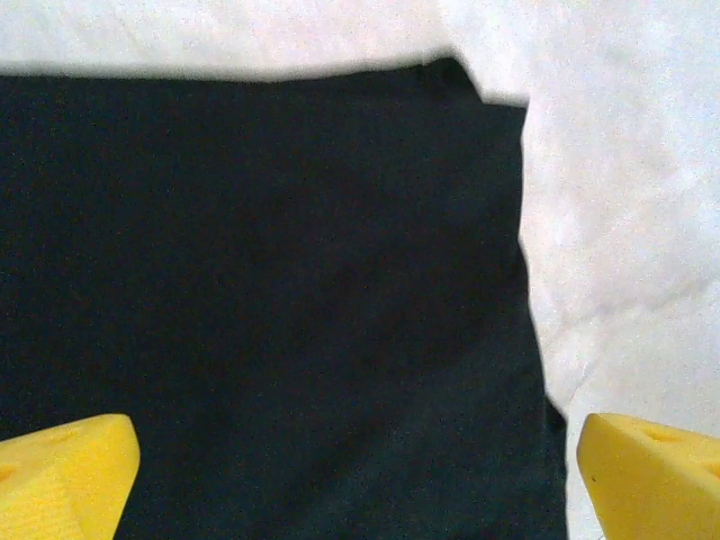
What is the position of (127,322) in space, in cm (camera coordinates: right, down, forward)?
(-8.7, 2.0, 16.9)

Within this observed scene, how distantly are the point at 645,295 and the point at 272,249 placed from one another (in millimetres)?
226

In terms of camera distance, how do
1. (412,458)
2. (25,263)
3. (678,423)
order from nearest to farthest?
(25,263), (412,458), (678,423)

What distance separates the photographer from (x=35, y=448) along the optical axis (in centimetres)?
7.4

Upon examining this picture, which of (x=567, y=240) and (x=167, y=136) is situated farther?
(x=567, y=240)

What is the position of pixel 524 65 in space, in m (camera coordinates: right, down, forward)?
(0.096, -0.115, 0.245)

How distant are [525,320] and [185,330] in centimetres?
16.3

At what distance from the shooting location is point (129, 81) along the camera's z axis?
17.4cm

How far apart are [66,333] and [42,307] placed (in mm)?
13

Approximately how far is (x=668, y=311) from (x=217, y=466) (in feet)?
0.90

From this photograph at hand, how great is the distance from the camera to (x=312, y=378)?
189 millimetres

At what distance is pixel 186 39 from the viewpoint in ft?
0.62

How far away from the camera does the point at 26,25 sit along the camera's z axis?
0.559ft

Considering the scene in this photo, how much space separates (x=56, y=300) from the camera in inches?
6.31

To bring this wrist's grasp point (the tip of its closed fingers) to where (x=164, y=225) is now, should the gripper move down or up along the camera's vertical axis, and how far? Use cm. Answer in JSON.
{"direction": "up", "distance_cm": 5.3}

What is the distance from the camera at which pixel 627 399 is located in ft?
0.84

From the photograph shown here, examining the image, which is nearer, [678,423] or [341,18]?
[341,18]

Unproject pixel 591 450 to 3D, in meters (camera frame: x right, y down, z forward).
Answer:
(0.049, 0.037, 0.090)

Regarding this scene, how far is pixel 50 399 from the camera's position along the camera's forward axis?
0.514 feet

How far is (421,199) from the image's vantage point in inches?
8.29

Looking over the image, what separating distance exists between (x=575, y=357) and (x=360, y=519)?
146 millimetres

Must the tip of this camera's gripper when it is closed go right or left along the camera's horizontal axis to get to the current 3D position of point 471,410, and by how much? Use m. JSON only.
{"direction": "right", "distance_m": 0.056}

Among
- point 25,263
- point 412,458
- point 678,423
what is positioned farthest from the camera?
point 678,423

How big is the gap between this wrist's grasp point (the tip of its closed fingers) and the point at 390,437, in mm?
114

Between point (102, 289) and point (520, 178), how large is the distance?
0.20 metres

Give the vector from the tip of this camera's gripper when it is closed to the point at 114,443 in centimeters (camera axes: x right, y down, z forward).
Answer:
(-4.8, -0.2, -0.7)
